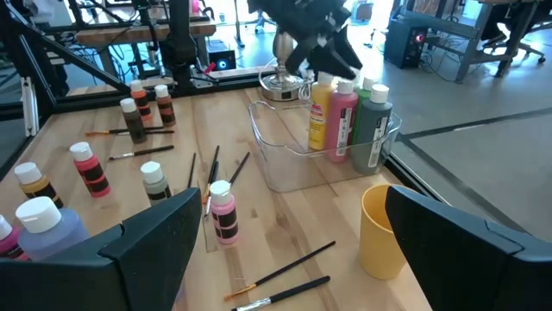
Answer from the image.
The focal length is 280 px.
Operator: is the surface at (461, 128) further away than 5 meters from cam
Format: JSON
Robot: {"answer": false}
Operator: From the camera's point of view, which is nearer: the surface at (76, 76) or the surface at (26, 66)? Format: JSON
Robot: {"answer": "surface at (26, 66)"}
Operator: From the viewpoint of this shot, is the surface at (95, 133) under 0.84 meters away? Format: JSON
Robot: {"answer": true}
